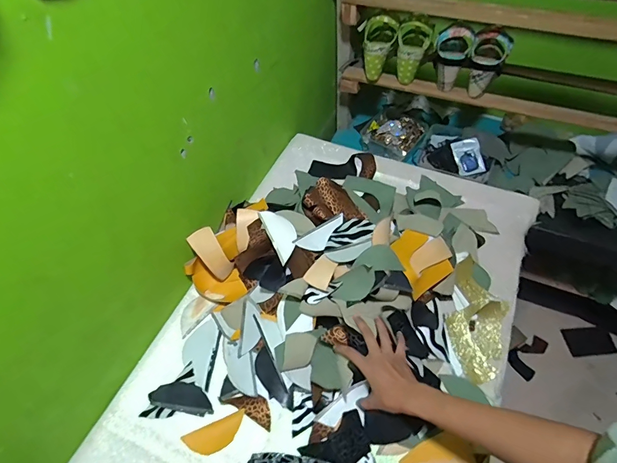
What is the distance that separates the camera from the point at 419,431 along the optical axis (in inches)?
23.36

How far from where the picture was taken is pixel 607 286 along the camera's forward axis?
1197mm

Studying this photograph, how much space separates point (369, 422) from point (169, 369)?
361 mm

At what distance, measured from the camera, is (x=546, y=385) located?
1312 mm

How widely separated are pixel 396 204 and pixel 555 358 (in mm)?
1022

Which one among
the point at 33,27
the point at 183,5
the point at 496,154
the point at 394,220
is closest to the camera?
the point at 33,27

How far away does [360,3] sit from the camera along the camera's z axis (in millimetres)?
832

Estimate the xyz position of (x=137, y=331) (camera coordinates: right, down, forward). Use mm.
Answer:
(-306, 177, 664)

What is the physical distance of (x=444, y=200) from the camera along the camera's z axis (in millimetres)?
851

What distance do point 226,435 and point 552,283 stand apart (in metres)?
1.20

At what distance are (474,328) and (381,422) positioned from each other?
0.798 ft

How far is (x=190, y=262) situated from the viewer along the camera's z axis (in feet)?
2.38

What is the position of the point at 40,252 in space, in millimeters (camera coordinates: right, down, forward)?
(-309, 24, 429)

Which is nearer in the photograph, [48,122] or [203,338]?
[48,122]

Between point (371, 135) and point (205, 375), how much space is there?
0.79 meters

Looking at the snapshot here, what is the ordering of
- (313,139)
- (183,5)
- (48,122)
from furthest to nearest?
(313,139), (183,5), (48,122)

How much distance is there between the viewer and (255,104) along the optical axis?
761 millimetres

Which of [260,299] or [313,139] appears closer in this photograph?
[260,299]

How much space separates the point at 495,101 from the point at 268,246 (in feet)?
2.08

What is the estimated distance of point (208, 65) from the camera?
60.1cm

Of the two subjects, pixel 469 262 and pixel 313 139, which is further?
pixel 313 139

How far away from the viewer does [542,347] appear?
54.04 inches

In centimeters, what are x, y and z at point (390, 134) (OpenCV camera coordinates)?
(24.0, -28.2, 108.3)
